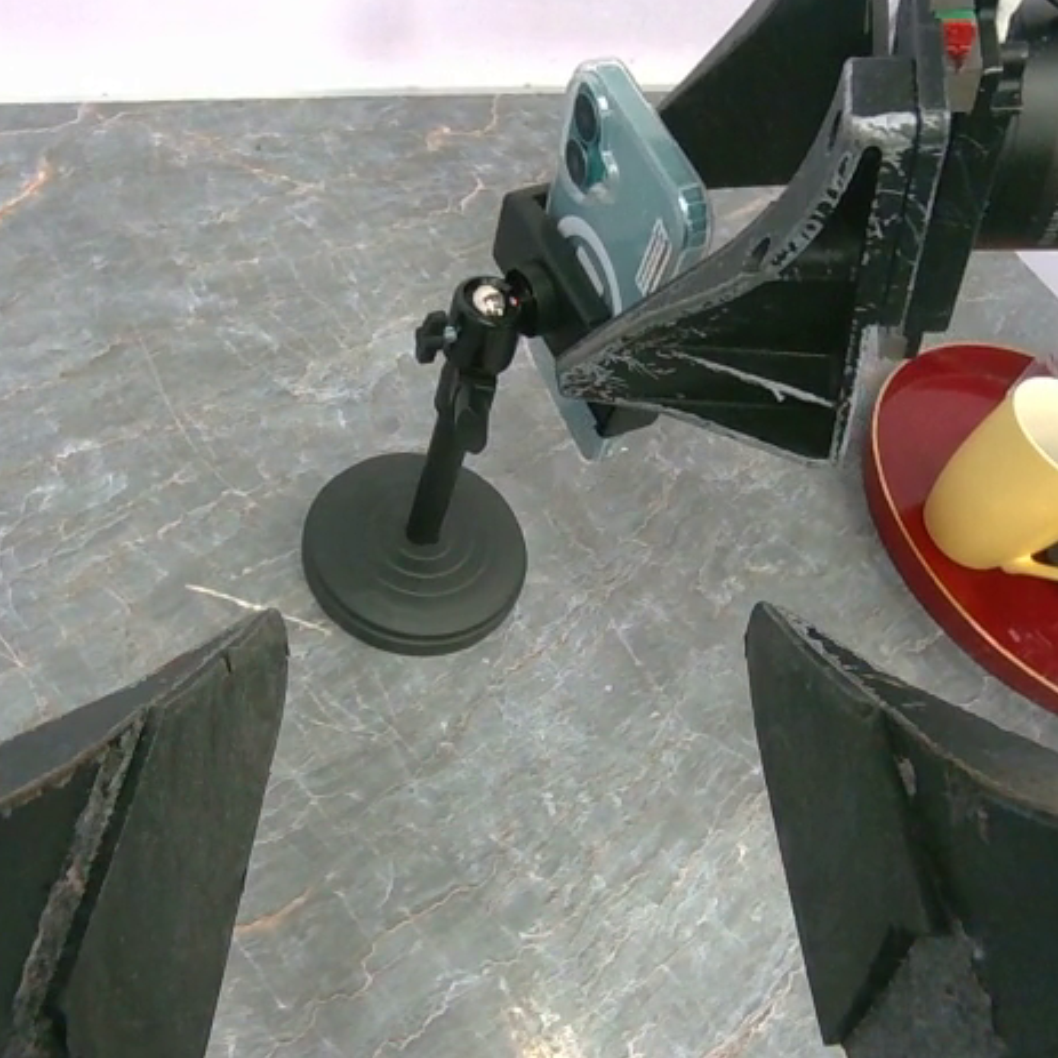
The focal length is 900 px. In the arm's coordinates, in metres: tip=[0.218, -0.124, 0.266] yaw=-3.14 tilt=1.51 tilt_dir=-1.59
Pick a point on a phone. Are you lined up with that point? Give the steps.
Phone: pixel (629, 197)
Spot straight below the gripper: (360, 936)
Offset right in the picture ~ 0.038 m
Offset up in the picture ~ 0.160 m
Picture right, in the arm's axes = (cos(yaw), sin(yaw)) = (cos(-3.14), sin(-3.14)) = (-1.000, -0.002)
Picture up, in the arm's axes = (-sin(yaw), cos(yaw)) = (0.002, -1.000)
Move = offset right * picture right + offset up * picture up = 0.038 * (-1.000, -0.002) + 0.160 * (0.002, -1.000) = (-0.038, -0.160) m
Goal = tip + move = (0.218, -0.124) + (-0.038, -0.160) = (0.180, -0.284) m
Length of the move = sqrt((-0.038)**2 + (-0.160)**2) = 0.164 m
Lined up (within 0.02 m)? 0.164 >= 0.02, so no
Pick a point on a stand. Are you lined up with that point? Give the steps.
Stand: pixel (414, 558)
Spot straight below the gripper: (360, 936)
Offset right in the picture ~ 0.006 m
Offset up in the picture ~ 0.165 m
Picture right, in the arm's axes = (cos(yaw), sin(yaw)) = (cos(-3.14), sin(-3.14)) = (-1.000, -0.002)
Picture up, in the arm's axes = (-sin(yaw), cos(yaw)) = (0.002, -1.000)
Move = offset right * picture right + offset up * picture up = 0.006 * (-1.000, -0.002) + 0.165 * (0.002, -1.000) = (-0.006, -0.165) m
Goal = tip + move = (0.218, -0.124) + (-0.006, -0.165) = (0.212, -0.289) m
Length of the move = sqrt((-0.006)**2 + (-0.165)**2) = 0.165 m
Lined up (within 0.02 m)? 0.165 >= 0.02, so no
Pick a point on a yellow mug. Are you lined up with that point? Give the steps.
Yellow mug: pixel (1045, 467)
Spot straight below the gripper: (360, 936)
Offset right in the picture ~ 0.326 m
Offset up in the picture ~ 0.223 m
Picture right, in the arm's axes = (cos(yaw), sin(yaw)) = (cos(-3.14), sin(-3.14)) = (-1.000, -0.002)
Picture up, in the arm's axes = (-sin(yaw), cos(yaw)) = (0.002, -1.000)
Move = offset right * picture right + offset up * picture up = 0.326 * (-1.000, -0.002) + 0.223 * (0.002, -1.000) = (-0.326, -0.224) m
Goal = tip + move = (0.218, -0.124) + (-0.326, -0.224) = (-0.108, -0.348) m
Length of the move = sqrt((-0.326)**2 + (-0.224)**2) = 0.396 m
Lined up (within 0.02 m)? 0.396 >= 0.02, so no
